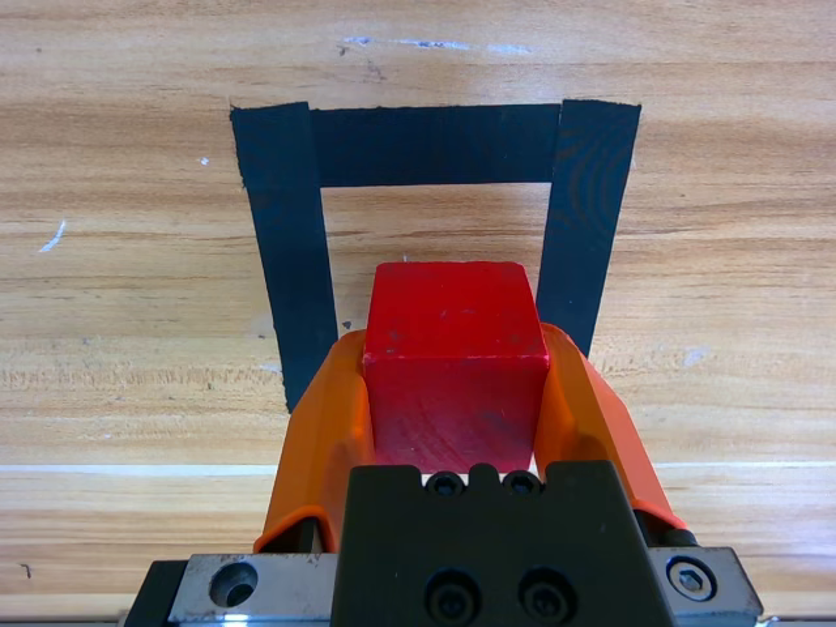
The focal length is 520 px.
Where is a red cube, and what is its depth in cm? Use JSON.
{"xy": [457, 355], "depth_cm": 11.0}
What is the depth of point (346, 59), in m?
0.122
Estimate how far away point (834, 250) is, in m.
0.147
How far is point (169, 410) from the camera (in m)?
0.183
